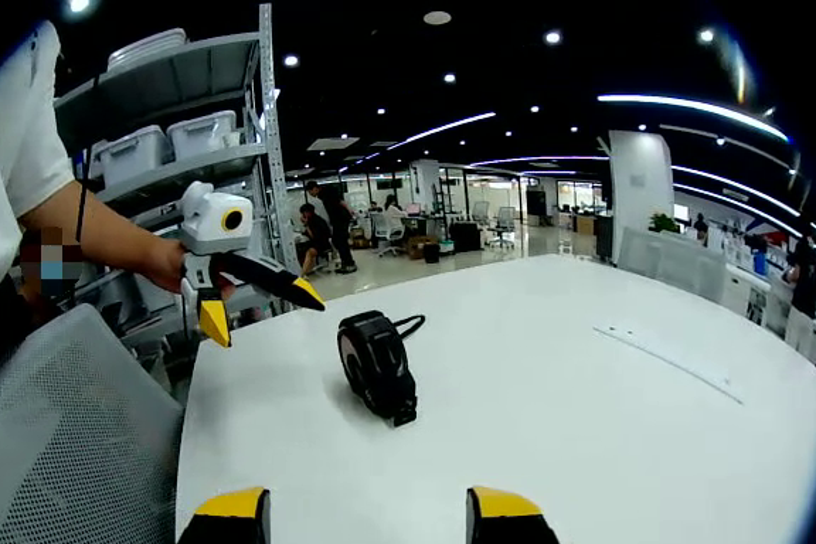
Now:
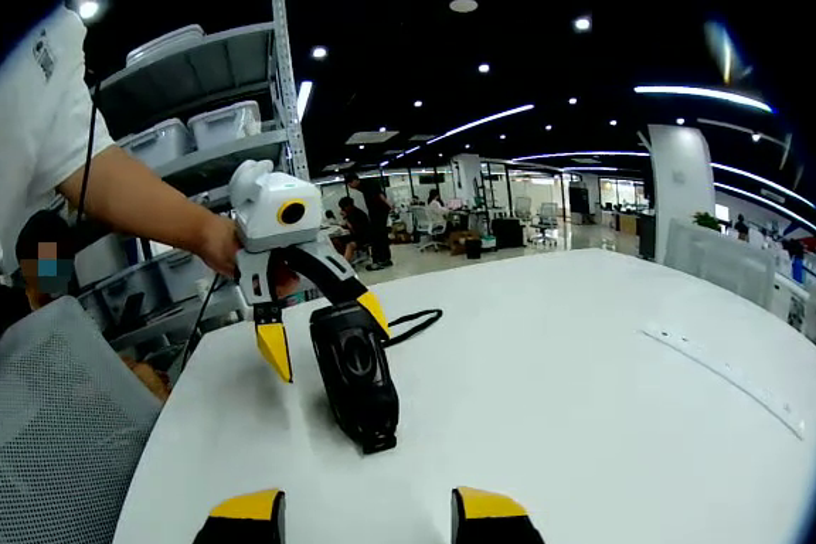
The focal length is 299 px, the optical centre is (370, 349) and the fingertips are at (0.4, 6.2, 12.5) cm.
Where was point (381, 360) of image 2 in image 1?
[403, 355]
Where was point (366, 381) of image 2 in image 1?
[393, 371]
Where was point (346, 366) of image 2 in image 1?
[380, 359]
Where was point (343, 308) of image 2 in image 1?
[372, 316]
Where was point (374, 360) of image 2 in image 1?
[400, 355]
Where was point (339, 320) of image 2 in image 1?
[371, 326]
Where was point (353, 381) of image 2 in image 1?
[385, 370]
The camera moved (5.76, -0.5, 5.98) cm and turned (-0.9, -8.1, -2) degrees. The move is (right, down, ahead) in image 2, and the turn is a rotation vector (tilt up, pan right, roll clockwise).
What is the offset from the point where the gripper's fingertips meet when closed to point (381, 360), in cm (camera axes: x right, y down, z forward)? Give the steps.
In image 1: (403, 355)
Lens distortion: small
Without the rotation = (403, 355) rotated by (0.9, 8.1, 2) degrees = (447, 352)
Disparity in x = 447 − 381 = 66 px
Pixels from centre = 447 − 370 = 77 px
Depth = (focal length × move right − pixels from centre × move ahead) ÷ disparity = (299 × 5.76 − 77 × 5.98) ÷ 66 = (1722.24 − 460.46) ÷ 66 = 1261.78 ÷ 66 = 19.1 cm
Right of the camera = (x − centre x) × depth ÷ focal length = (381 − 370) × 19.1 ÷ 299 = 0.7 cm
Down from the camera = (y − centre y) × depth ÷ focal length = (360 − 349) × 19.1 ÷ 299 = 0.7 cm
Offset = (right, down, depth) − fingertips = (0.7, 0.7, 19.1) − (0.4, 6.2, 12.5) = (0.3, -5.5, 6.6) cm
Between the fingers? no
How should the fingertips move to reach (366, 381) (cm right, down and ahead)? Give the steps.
In image 1: (393, 371)
Lens distortion: small
Without the rotation = (393, 371) rotated by (0.9, 8.1, 2) degrees = (435, 368)
Disparity in x = 435 − 366 = 69 px
Pixels from centre = 435 − 370 = 65 px
Depth = (focal length × move right − pixels from centre × move ahead) ÷ disparity = (299 × 5.76 − 65 × 5.98) ÷ 69 = (1722.24 − 388.7) ÷ 69 = 1333.54 ÷ 69 = 19.3 cm
Right of the camera = (x − centre x) × depth ÷ focal length = (366 − 370) × 19.3 ÷ 299 = -0.3 cm
Down from the camera = (y − centre y) × depth ÷ focal length = (381 − 349) × 19.3 ÷ 299 = 2.1 cm
Offset = (right, down, depth) − fingertips = (-0.3, 2.1, 19.3) − (0.4, 6.2, 12.5) = (-0.7, -4.1, 6.8) cm
Between the fingers? no
